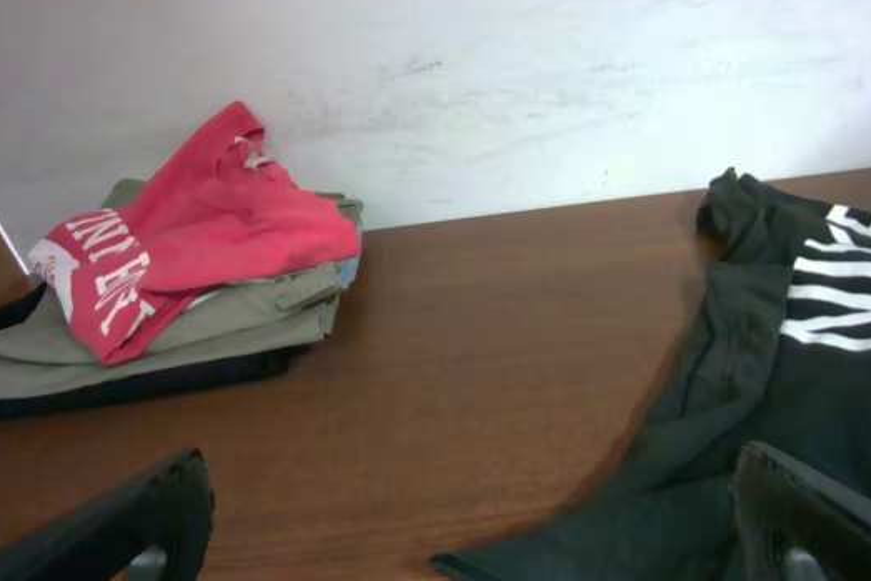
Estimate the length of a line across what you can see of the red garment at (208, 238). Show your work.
True size ≈ 20.2 cm
Edges: (74, 333), (290, 181)
Size in the image = √((290 − 74)² + (333 − 181)²) = 264 px
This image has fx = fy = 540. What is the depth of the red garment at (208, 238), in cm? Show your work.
Depth = focal length × true size ÷ size in the image = 540 × 20.2 ÷ 264 = 41.3 cm
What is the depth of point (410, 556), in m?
0.269
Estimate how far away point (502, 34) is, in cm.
53.8
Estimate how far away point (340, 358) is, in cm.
42.2
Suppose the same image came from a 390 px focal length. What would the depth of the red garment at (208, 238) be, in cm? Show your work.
Depth = focal length × true size ÷ size in the image = 390 × 20.2 ÷ 264 = 29.8 cm
